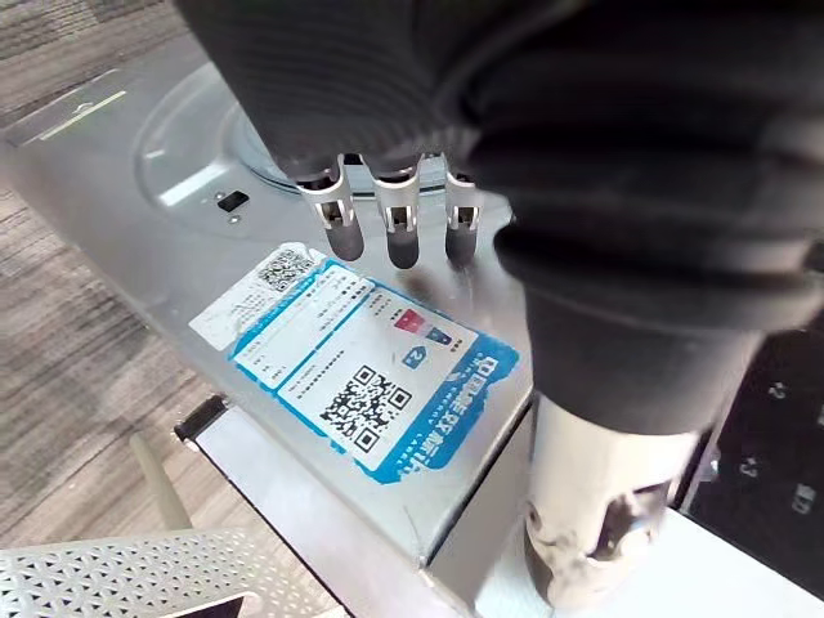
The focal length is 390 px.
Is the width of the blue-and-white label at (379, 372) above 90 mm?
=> No.
